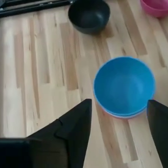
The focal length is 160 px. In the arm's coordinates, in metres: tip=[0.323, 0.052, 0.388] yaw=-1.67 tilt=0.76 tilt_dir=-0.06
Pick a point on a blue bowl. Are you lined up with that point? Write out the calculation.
Blue bowl: pixel (124, 84)
Where the gripper would land, going straight down: (117, 139)
Error right in the picture ≈ 0.023 m
Error up in the picture ≈ 0.139 m
Picture right, in the arm's axes = (cos(yaw), sin(yaw)) = (cos(-1.67), sin(-1.67)) = (-0.099, -0.995)
Picture up, in the arm's axes = (-sin(yaw), cos(yaw)) = (0.995, -0.099)
Move = error right × picture right + error up × picture up = 0.023 × (-0.099, -0.995) + 0.139 × (0.995, -0.099) = (0.136, -0.037) m
New position = tip + move = (0.323, 0.052) + (0.136, -0.037) = (0.459, 0.015) m
Distance to move = √(0.136² + (-0.037)²) = 0.141 m
Lined up (within 0.02 m)? 0.141 ≥ 0.02, so no
